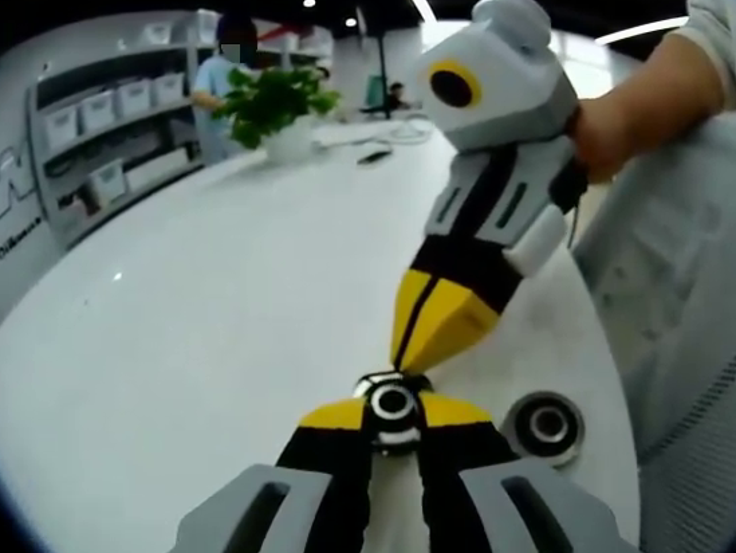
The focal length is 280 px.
Operator: what is distance of the wheel at <393, 403> to the camera
A rough figure will do. Use a full sentence.
Robot: Measured from the camera, the wheel at <393, 403> is 13 centimeters away.
Operator: What is the distance between the camera and the spot at pixel <405, 371>? A rough figure will do. Use a full sentence.
Robot: In camera coordinates, the spot at pixel <405, 371> has a depth of 12 centimeters.
Operator: Which is at a greater distance from the camera, the spot at pixel <231, 228> or the spot at pixel <236, 346>? Use a full sentence.
Robot: In terms of distance to the camera, between the spot at pixel <231, 228> and the spot at pixel <236, 346> the larger belongs to the spot at pixel <231, 228>.
Operator: What's the camera's distance to the spot at pixel <420, 228>? A rough figure will do. Use a full sentence.
Robot: Looking through the camera, the spot at pixel <420, 228> is about 30 centimeters away.
Operator: Does the spot at pixel <527, 93> fall at a range of less than 20 centimeters from the camera? Yes or no?
Robot: Yes.
Operator: Distance of the spot at pixel <290, 295> from the lens? A rough figure will do. Use a full sentence.
Robot: Judging by eye, the spot at pixel <290, 295> is 23 centimeters from the camera.
Operator: Less than 10 centimeters between the lens and the spot at pixel <259, 365>? Yes or no?
Robot: No.
Operator: Give the 3D distance separating the wheel at <393, 403> and the spot at pixel <236, 346>. A rough figure will do. Use a full sentence.
Robot: The vector from the wheel at <393, 403> to the spot at pixel <236, 346> has a length of 12 centimeters.
